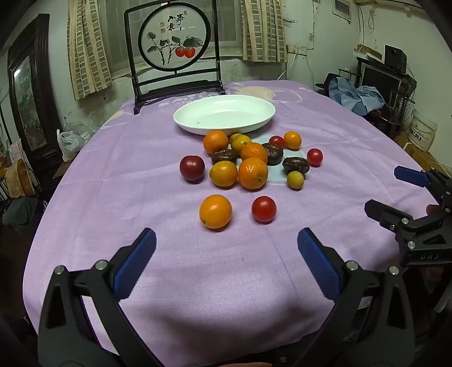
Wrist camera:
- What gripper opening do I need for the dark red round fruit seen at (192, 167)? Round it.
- 4 centimeters
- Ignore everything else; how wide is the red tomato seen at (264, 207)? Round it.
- 3 centimeters
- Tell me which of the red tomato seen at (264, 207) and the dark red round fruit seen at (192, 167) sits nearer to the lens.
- the red tomato
